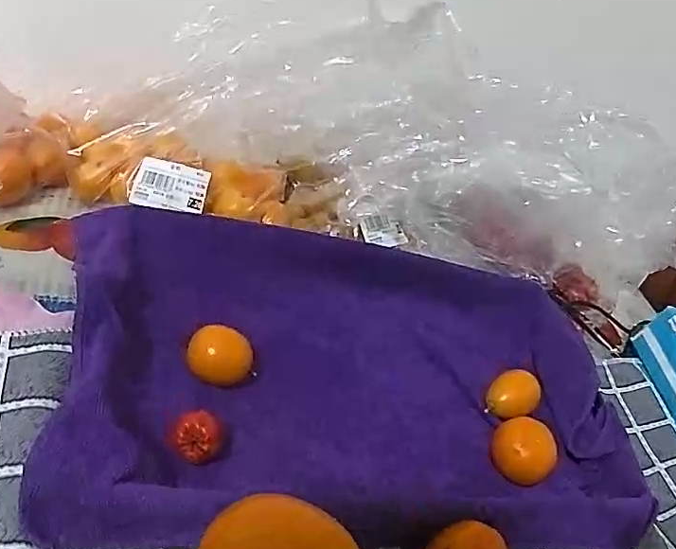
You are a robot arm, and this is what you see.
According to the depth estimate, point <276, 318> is 363 mm from the camera.
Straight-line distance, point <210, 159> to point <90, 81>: 115 mm.
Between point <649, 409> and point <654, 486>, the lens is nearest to point <654, 486>.
